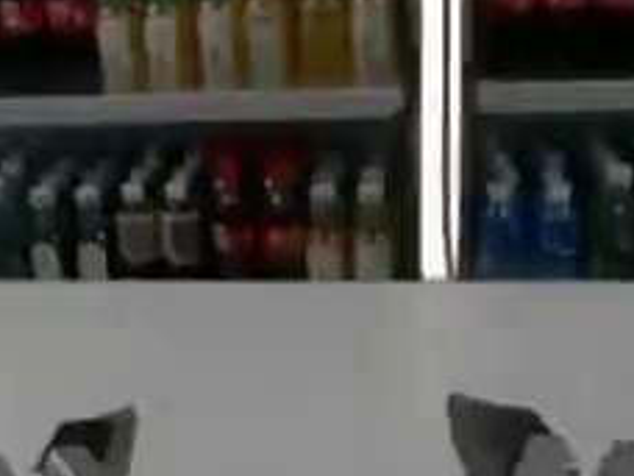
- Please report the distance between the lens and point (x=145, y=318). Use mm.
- approximately 541 mm
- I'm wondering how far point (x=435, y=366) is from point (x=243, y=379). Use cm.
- approximately 10.0 cm
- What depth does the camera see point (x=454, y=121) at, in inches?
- approximately 46.5 in
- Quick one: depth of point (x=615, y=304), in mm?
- approximately 539 mm
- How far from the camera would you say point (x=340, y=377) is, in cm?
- approximately 47.6 cm
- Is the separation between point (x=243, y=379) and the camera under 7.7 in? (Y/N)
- N
